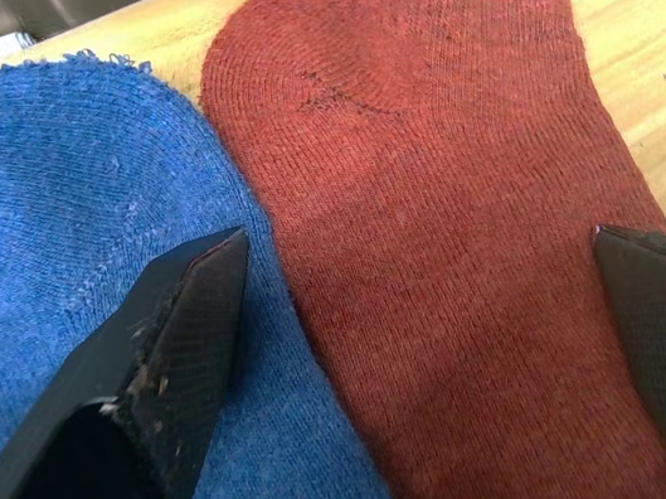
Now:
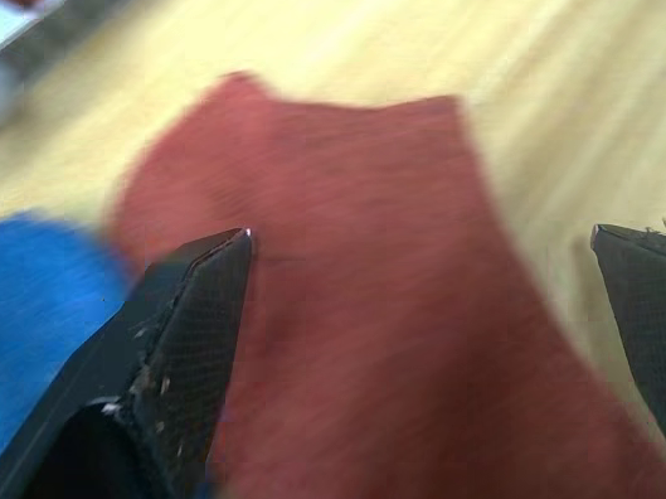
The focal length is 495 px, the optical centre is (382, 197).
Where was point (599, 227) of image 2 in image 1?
on the gripper
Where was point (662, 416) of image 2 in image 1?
on the gripper
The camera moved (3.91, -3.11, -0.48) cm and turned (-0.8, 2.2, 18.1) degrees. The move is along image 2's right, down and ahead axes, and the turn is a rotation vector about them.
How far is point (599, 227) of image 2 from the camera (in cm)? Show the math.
Same point in image 1: it moves with the camera, so can't triangulate
Depth by eye ≈ 9.6 cm
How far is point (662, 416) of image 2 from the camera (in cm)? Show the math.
Same point in image 1: it moves with the camera, so can't triangulate
Depth by eye ≈ 7.8 cm
